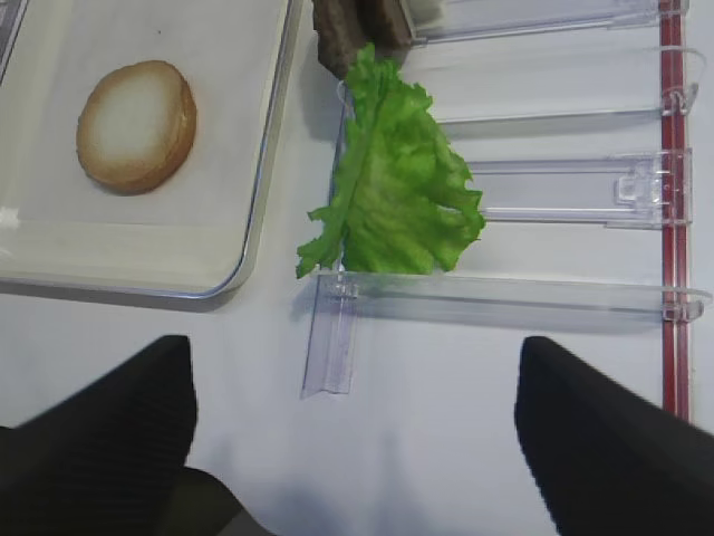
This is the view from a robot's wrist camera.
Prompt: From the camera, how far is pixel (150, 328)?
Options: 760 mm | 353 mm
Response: 353 mm

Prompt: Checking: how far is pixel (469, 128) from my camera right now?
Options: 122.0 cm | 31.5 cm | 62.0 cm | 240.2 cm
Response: 31.5 cm

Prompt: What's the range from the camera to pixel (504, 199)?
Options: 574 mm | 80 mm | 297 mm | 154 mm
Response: 297 mm

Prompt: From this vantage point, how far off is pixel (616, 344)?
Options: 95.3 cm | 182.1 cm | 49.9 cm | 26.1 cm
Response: 26.1 cm

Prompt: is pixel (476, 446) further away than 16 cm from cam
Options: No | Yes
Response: Yes

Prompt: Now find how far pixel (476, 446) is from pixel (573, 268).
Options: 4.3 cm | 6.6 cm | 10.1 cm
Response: 10.1 cm

